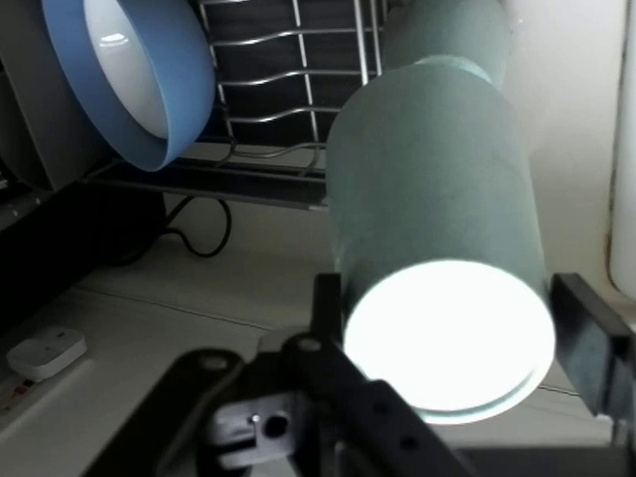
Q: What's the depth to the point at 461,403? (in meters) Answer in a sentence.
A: The range from the camera to the point at 461,403 is 0.167 m.
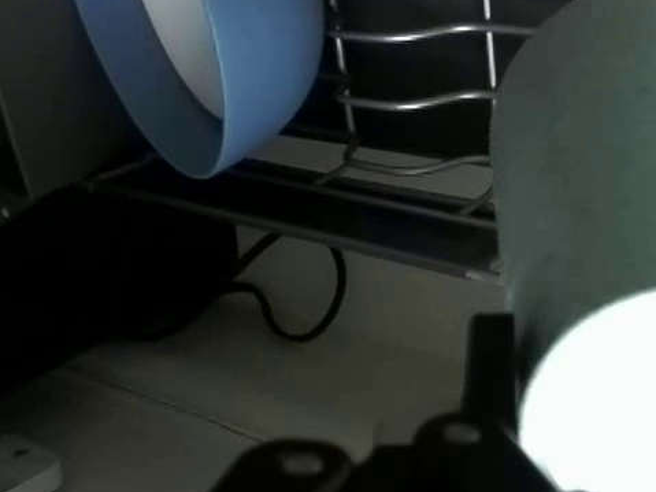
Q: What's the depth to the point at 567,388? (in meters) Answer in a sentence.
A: The range from the camera to the point at 567,388 is 0.153 m.
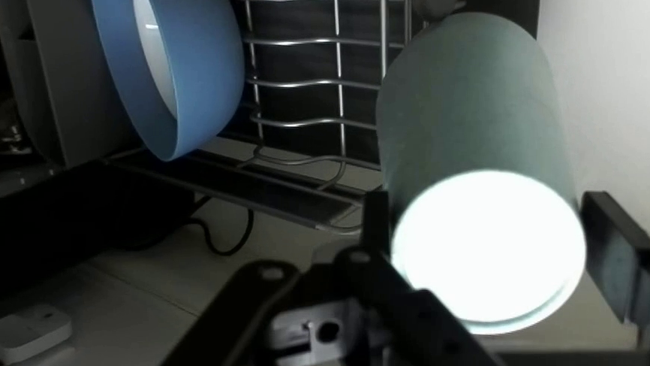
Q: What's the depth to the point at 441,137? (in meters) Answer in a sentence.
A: The range from the camera to the point at 441,137 is 0.162 m.
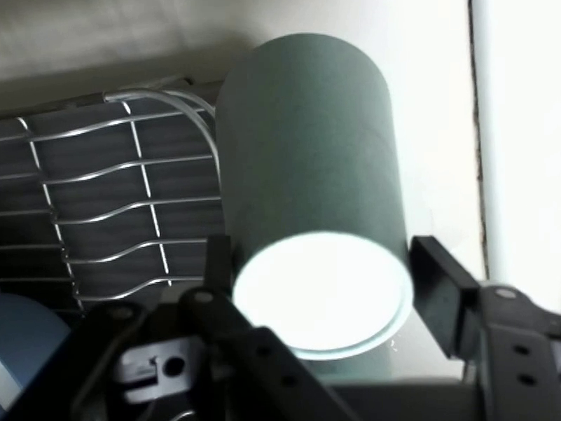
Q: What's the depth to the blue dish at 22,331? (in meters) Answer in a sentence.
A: The range from the camera to the blue dish at 22,331 is 0.351 m.
